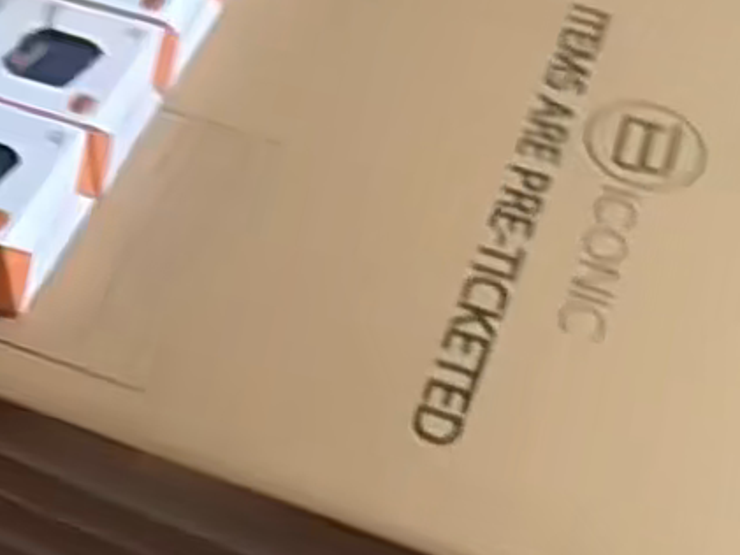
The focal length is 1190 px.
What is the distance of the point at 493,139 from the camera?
2.546ft

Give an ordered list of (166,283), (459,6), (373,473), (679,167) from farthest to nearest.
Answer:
(459,6) → (679,167) → (166,283) → (373,473)

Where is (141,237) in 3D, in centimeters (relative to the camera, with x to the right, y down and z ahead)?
(-13.7, -2.4, 70.7)

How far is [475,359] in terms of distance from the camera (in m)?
0.670

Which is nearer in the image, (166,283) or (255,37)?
(166,283)

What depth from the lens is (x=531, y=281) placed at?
705 mm

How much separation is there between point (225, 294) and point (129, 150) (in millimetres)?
126

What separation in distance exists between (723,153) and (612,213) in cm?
9.0

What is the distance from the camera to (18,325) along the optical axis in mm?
661

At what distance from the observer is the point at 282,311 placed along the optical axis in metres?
0.687

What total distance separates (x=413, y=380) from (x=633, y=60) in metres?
0.306

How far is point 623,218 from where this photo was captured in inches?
29.28

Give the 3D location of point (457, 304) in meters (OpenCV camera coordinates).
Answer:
(0.051, 0.016, 0.692)

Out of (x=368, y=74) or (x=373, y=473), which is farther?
(x=368, y=74)

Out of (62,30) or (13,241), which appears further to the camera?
(62,30)

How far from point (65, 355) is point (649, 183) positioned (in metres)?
0.376

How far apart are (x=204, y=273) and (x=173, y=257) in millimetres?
22

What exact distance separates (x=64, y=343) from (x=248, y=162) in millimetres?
176

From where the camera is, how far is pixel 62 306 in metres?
0.672

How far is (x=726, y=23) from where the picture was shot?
0.855 meters

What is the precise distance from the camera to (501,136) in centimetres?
77.8

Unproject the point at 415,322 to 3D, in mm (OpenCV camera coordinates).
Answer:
(26, 26, 682)

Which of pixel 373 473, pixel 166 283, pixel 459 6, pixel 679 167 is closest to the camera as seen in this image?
pixel 373 473
